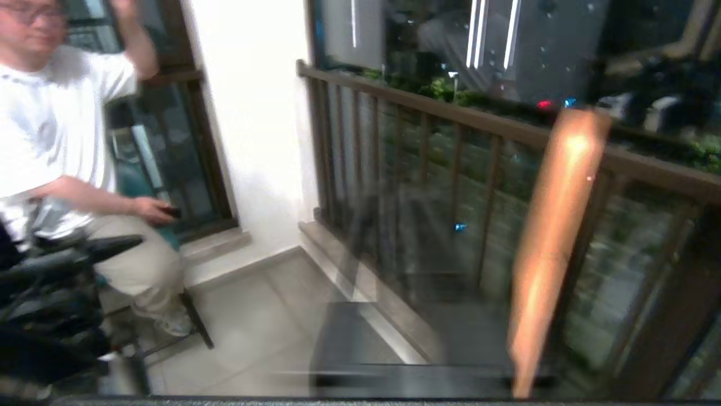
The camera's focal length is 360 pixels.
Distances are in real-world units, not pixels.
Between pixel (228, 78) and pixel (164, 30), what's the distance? 0.28 m
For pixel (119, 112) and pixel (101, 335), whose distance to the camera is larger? pixel (119, 112)
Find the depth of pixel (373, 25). 1.16 m
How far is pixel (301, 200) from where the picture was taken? 1.96 m
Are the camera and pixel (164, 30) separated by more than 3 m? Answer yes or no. no
